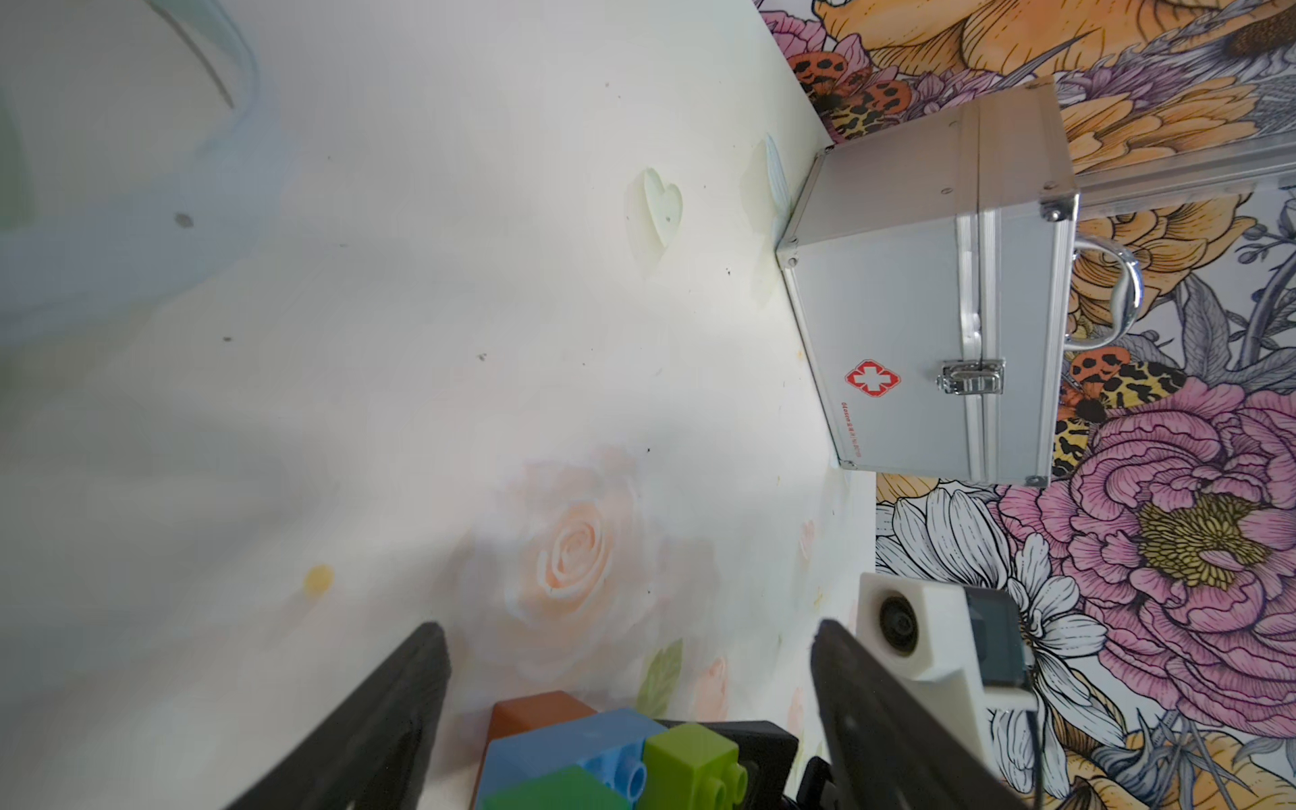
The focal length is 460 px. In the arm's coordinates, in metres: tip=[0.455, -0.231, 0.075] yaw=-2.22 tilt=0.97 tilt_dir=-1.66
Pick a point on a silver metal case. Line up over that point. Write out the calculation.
Silver metal case: at (929, 240)
Spot straight below the gripper: (458, 566)
Offset right in the picture ~ 0.268 m
Offset up in the picture ~ 0.135 m
Picture right, in the arm's axes = (cos(yaw), sin(yaw)) = (cos(-2.22), sin(-2.22)) = (-0.605, -0.797)
Picture up, in the arm's axes = (-sin(yaw), cos(yaw)) = (0.797, -0.605)
Move = offset right * picture right + offset up * picture up = 0.268 * (-0.605, -0.797) + 0.135 * (0.797, -0.605) = (-0.055, -0.295) m
Target = tip + move = (0.455, -0.231) + (-0.055, -0.295) = (0.400, -0.526) m
Distance to move = sqrt((-0.055)**2 + (-0.295)**2) = 0.300 m
Lined up already (within 0.02 m)? 0.300 >= 0.02, so no
